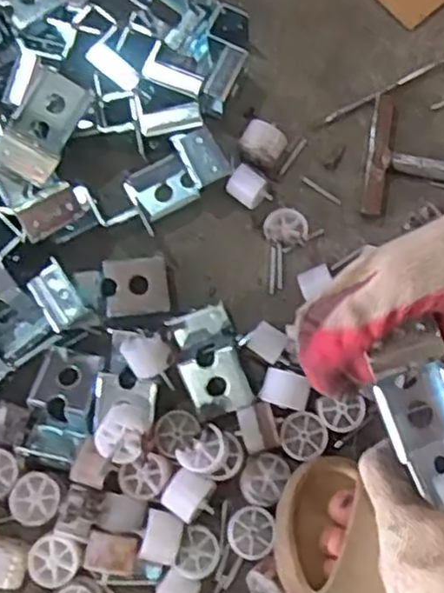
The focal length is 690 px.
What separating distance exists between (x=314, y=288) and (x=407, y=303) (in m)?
0.208

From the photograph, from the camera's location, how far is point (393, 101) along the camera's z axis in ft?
1.857

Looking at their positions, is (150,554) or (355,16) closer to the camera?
(150,554)

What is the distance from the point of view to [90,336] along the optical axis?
56.9 cm

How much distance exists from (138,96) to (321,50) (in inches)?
6.62

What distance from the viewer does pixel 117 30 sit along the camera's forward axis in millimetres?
561

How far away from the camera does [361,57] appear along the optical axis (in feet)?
1.919

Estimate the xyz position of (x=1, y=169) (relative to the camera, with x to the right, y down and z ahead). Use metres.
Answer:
(-0.170, -0.099, 0.540)

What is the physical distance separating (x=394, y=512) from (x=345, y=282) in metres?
0.125

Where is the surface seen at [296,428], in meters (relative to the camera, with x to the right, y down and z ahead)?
(0.057, 0.097, 0.526)

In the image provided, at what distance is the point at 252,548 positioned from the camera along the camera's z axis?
1.698 ft

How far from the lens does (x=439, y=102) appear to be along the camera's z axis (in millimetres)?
573

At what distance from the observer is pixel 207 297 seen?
571 mm

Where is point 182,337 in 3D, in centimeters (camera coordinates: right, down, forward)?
(-3.1, 3.1, 56.3)

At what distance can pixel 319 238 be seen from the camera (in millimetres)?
566

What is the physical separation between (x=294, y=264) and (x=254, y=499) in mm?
181

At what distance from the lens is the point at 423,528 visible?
1.168 feet

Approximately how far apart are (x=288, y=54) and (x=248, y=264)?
194 mm

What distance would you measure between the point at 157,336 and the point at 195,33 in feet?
0.869
